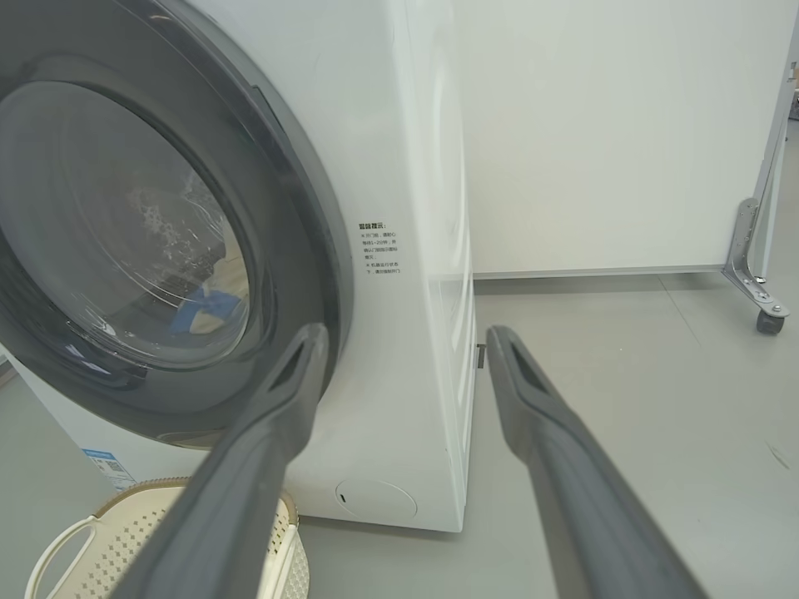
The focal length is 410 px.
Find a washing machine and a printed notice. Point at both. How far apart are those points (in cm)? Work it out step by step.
Washing machine: pixel (156, 252), depth ≈ 41.1 cm
Printed notice: pixel (378, 235), depth ≈ 30.7 cm
Offset across the image ≈ 22.4 cm
Depth offset = 41.1 − 30.7 = 10.4 cm
Total distance = √(offset across the image² + depth offset²) = √(22.4² + 10.4²) = 24.7 cm
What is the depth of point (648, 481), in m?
0.56
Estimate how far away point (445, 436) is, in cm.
41.4
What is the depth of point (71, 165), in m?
0.37
